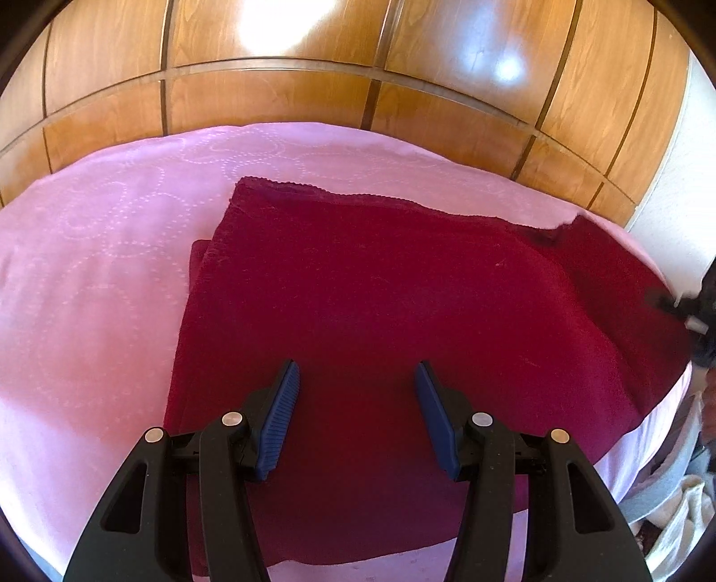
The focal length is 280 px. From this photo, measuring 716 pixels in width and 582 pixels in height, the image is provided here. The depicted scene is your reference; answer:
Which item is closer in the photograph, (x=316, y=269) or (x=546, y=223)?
(x=316, y=269)

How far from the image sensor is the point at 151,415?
0.350 ft

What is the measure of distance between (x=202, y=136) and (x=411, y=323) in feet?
1.404

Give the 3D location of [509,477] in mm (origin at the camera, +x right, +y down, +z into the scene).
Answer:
(37, 43, 49)

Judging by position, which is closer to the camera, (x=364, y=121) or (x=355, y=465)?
(x=355, y=465)

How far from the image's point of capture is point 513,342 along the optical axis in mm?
152

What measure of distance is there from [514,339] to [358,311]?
0.101m

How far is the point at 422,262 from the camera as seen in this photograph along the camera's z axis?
179 millimetres

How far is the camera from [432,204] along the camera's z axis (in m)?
0.306

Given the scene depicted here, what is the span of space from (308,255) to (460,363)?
11.0 centimetres

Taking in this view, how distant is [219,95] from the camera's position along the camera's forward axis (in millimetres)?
333

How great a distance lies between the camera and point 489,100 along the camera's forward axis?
1.292ft

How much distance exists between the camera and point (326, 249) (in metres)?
0.175

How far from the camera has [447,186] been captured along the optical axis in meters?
0.356

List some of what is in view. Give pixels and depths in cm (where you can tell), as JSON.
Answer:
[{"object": "dark red cloth", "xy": [381, 291], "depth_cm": 16.0}, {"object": "pink bedspread", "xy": [99, 278]}]

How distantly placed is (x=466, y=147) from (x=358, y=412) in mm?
557

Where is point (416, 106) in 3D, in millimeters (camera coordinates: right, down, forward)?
(110, -354, 408)

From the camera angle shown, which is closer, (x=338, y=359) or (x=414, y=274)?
(x=338, y=359)
